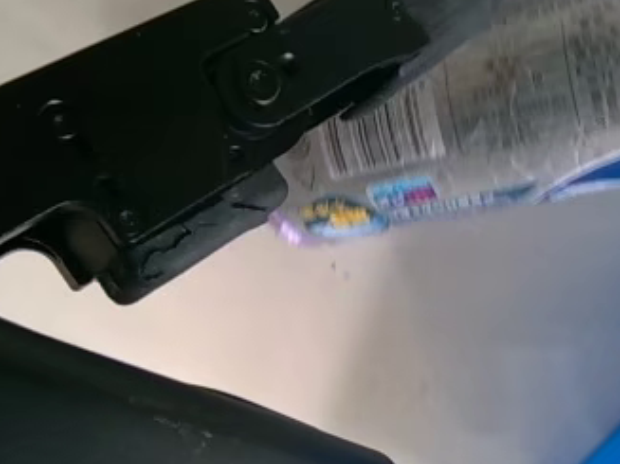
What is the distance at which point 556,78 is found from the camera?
151 mm

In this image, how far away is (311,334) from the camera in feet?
0.98

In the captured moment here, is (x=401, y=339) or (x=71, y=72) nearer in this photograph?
(x=71, y=72)

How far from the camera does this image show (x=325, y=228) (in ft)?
0.63

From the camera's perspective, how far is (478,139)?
161 mm

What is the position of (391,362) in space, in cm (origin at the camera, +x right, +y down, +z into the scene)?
(3.3, 5.3, 29.7)

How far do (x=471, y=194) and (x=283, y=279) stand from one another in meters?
0.12

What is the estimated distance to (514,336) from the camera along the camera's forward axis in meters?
0.27

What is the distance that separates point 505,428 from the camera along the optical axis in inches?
12.07

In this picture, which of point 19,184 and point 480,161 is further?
point 480,161

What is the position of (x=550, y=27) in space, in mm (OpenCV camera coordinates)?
(50, -42, 152)

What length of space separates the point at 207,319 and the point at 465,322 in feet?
0.35

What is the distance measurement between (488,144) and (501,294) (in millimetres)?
105

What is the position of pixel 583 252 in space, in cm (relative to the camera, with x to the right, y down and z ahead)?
(8.5, 0.7, 22.7)

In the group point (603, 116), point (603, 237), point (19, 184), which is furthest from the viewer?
point (603, 237)

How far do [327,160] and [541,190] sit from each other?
50mm

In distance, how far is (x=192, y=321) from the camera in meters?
0.31

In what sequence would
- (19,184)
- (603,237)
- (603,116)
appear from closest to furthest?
(19,184)
(603,116)
(603,237)

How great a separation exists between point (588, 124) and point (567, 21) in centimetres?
2.1

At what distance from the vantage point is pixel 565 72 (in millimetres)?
151

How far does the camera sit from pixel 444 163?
167mm

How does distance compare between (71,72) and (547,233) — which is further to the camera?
(547,233)
